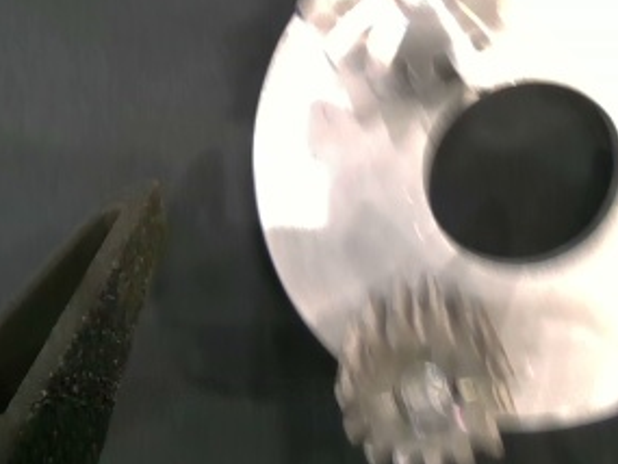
(1) Please compute the straight-line distance between the surface at column 261, row 81 and the surface at column 564, row 204.
Solution: 0.085 m.
(2) Check: the surface at column 434, row 222 nearer than 0.3 m to camera?
Solution: Yep.
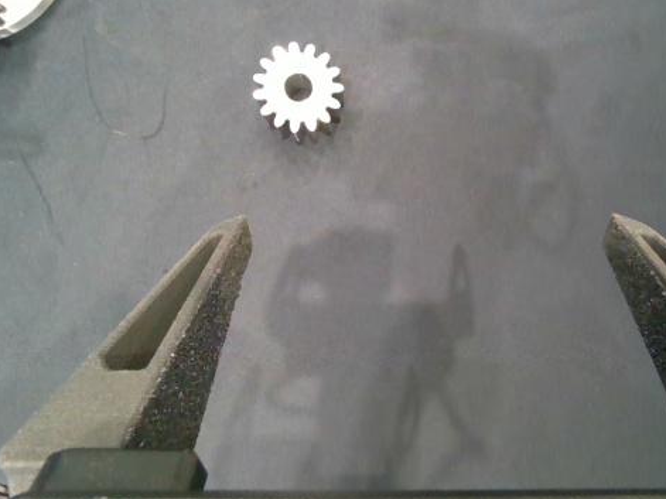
(3) Please compute the straight-line distance between the surface at column 434, row 236 and the surface at column 263, row 393.
Solution: 0.147 m.
(4) Check: the surface at column 263, row 393 nearer than 0.4 m to camera?
Solution: Yep.
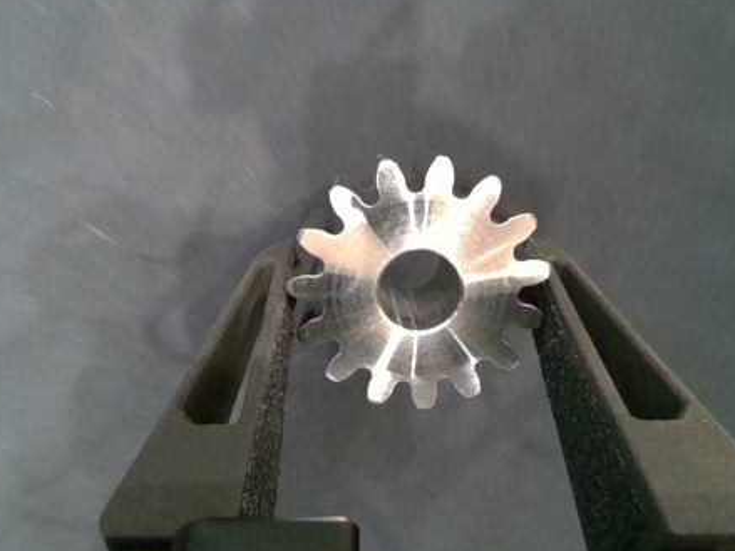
(5) Please compute the straight-line distance between the surface at column 380, row 149 and the surface at column 342, row 267.
Solution: 0.061 m.
(6) Check: the surface at column 662, row 30 nearer than 0.36 m to camera?
Solution: Yep.
